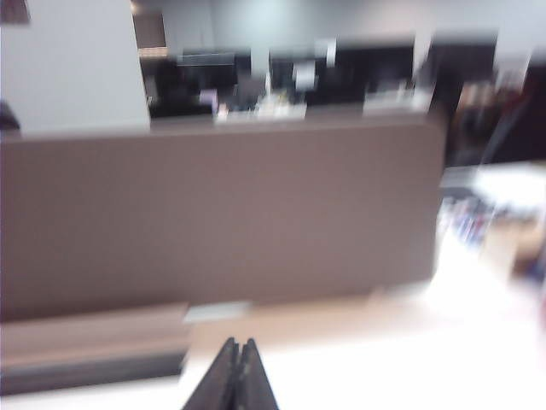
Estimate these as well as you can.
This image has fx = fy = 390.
Of pixel [130, 309] and pixel [130, 63], the more distant from the viewpoint is pixel [130, 63].
In the real scene, the grey partition at pixel [214, 214] and pixel [107, 248] are separated by 6.9 inches, point to point.
The distance separating pixel [374, 257] and pixel [130, 63] is roughly 76.4 inches.
Pixel [107, 248] appears at a camera distance of 23.8 inches.
Along the viewing axis, pixel [106, 30] lies beyond the grey partition at pixel [214, 214] by 53.5 inches.
